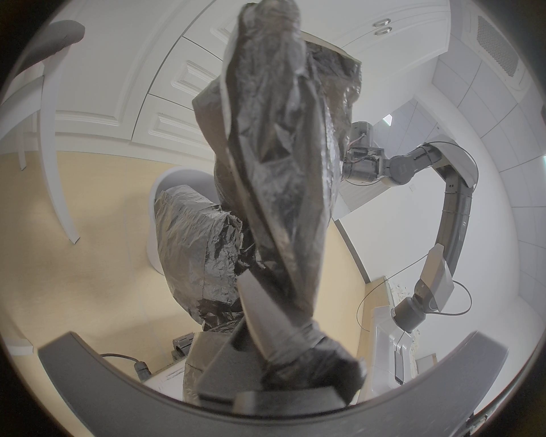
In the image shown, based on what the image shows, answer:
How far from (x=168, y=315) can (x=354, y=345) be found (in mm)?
1428

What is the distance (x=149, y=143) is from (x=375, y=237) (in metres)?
2.508

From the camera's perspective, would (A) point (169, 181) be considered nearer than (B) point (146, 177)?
Yes

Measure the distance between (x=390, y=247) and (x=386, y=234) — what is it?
0.638ft

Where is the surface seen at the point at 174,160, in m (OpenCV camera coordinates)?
(-0.418, -0.248, 0.529)

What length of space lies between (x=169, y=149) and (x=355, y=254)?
246.3 cm

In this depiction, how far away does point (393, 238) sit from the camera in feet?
5.621

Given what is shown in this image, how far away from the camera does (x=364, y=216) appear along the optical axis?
198.2 cm

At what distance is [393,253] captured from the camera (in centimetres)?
171.6

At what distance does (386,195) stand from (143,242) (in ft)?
8.064

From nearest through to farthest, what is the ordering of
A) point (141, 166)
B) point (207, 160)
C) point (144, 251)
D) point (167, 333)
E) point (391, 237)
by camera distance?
1. point (167, 333)
2. point (144, 251)
3. point (141, 166)
4. point (207, 160)
5. point (391, 237)

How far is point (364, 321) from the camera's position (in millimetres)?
1202

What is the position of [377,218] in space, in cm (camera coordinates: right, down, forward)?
(151.8, -1.6, 185.6)

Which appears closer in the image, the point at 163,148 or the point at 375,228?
the point at 163,148

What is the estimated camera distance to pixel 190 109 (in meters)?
0.373

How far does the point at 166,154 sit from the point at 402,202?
8.178ft

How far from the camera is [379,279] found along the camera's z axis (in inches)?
70.93

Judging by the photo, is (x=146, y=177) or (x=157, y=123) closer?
(x=157, y=123)

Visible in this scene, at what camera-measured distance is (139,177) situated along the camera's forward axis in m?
0.400

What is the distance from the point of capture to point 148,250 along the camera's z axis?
0.314m

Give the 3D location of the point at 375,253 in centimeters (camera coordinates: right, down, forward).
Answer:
(151.9, 49.8, 188.8)

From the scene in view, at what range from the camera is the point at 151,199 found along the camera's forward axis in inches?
7.70

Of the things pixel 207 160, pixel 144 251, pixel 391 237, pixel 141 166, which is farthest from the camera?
pixel 391 237
